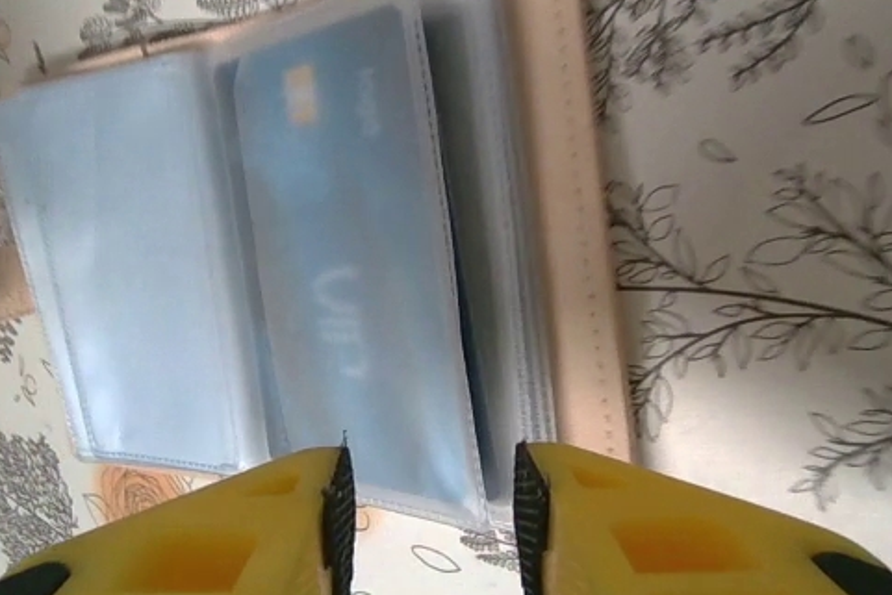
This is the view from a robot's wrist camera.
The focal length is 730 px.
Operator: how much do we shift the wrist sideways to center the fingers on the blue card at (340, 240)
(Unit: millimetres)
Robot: 17 left
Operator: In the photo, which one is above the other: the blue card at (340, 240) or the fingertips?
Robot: the blue card at (340, 240)
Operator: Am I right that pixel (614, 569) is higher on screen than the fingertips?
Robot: no
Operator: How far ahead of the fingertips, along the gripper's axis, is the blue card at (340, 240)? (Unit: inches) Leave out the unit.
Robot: 2.1
